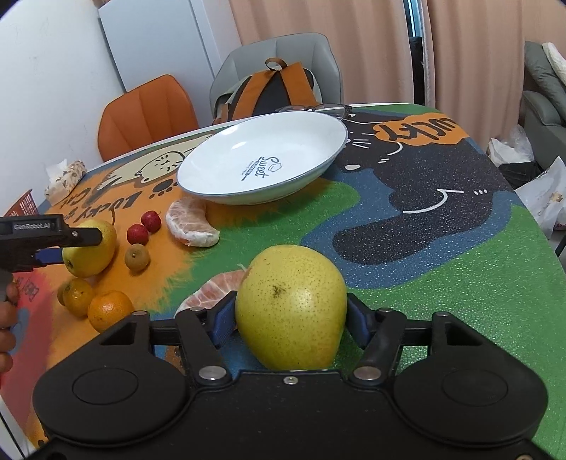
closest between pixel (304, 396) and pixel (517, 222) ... pixel (304, 396)
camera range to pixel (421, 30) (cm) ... 103.0
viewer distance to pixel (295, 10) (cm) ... 106.3
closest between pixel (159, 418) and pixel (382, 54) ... pixel (159, 418)
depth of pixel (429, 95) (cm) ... 126.7
